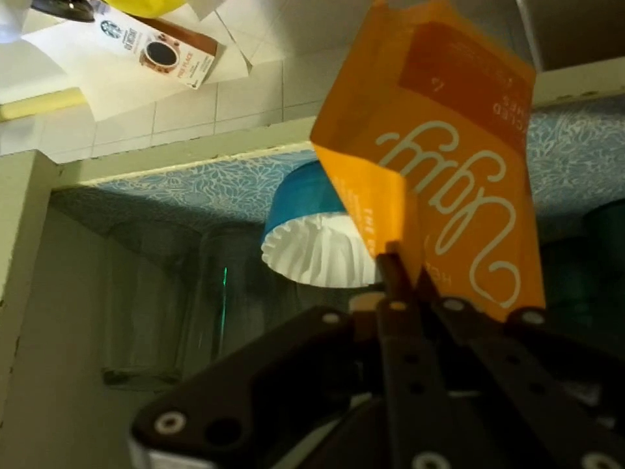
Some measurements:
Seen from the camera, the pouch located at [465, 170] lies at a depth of 18 cm.
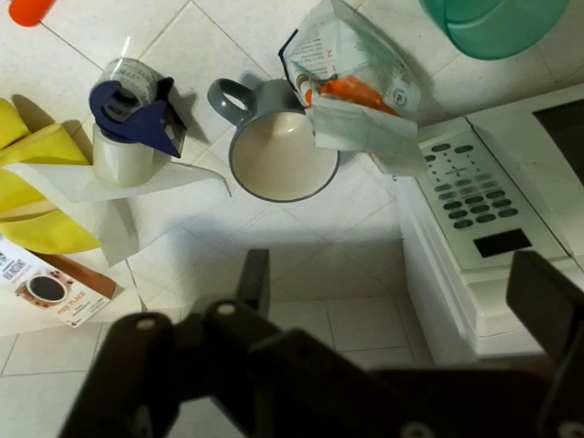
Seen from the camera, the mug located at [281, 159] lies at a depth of 45 cm.
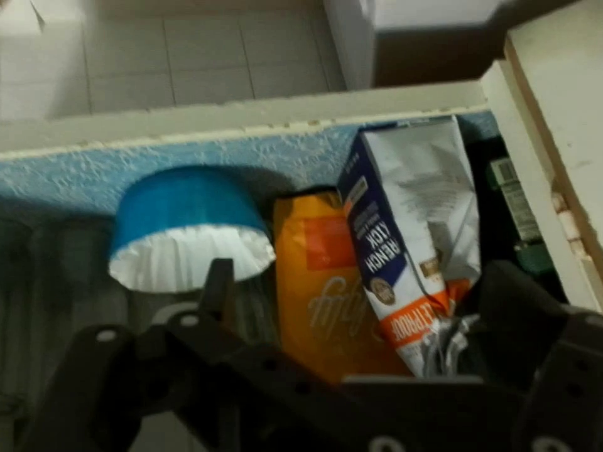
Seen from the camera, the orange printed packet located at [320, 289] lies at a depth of 36 cm.
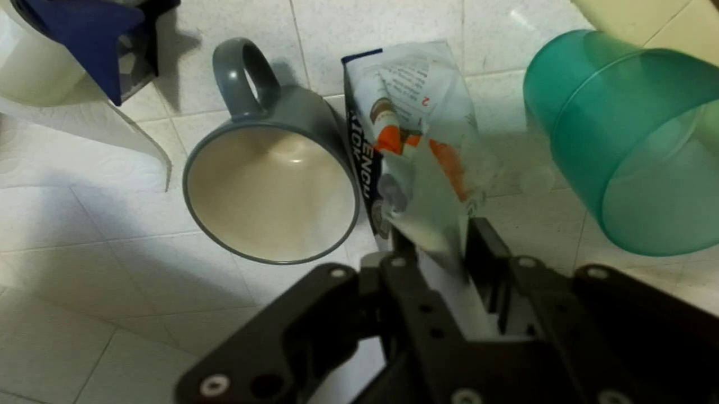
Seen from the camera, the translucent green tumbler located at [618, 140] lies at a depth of 18 cm.
